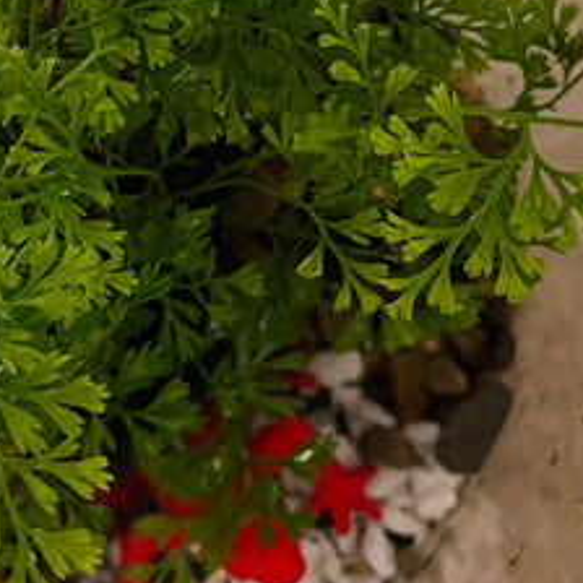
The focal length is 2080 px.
Prompt: Okay, pixel [290, 92] versus the black pebble @ [474, 428]: which one's closer to the camera?
Options: the black pebble @ [474, 428] | pixel [290, 92]
Response: pixel [290, 92]

Prompt: Work out which of pixel [6, 344] and pixel [438, 482] is closer to the camera.
Options: pixel [438, 482] | pixel [6, 344]
Response: pixel [6, 344]

Prompt: 8 inches: is pixel [14, 399] farther than that from the camera?
Options: No | Yes
Response: Yes

Prompt: dist pixel [290, 92] to the black pebble @ [474, 428]?
Options: 14.7 inches | 7.8 inches | 2.2 inches | 4.2 inches
Response: 4.2 inches

Prompt: What distance is there between pixel [14, 399] and pixel [438, 482]?
Options: 5.2 inches | 2.4 inches | 1.1 inches | 11.0 inches
Response: 5.2 inches

